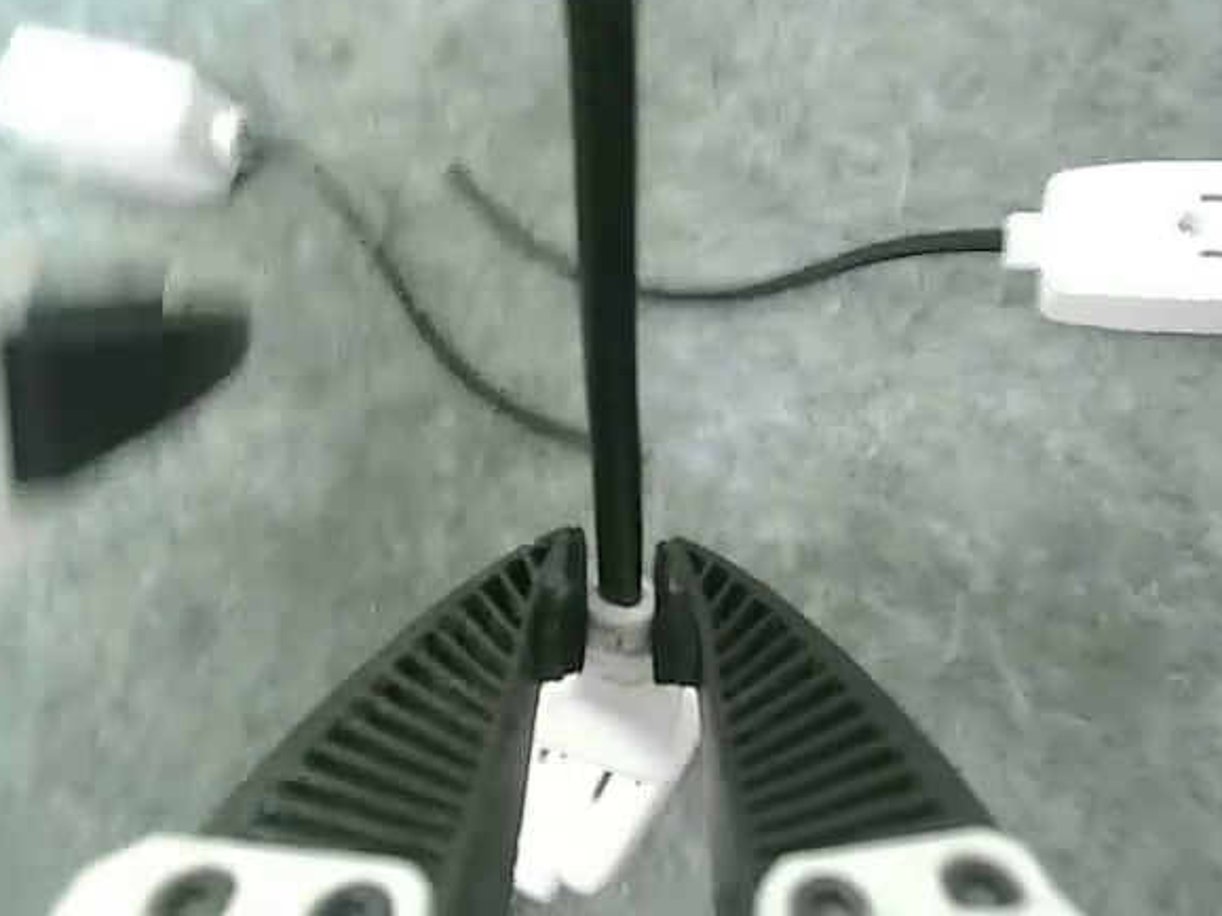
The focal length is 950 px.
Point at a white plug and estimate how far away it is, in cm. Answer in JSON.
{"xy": [1206, 250], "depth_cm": 17.9}
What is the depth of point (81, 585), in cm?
21.4
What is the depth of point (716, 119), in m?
0.23
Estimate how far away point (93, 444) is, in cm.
13.5
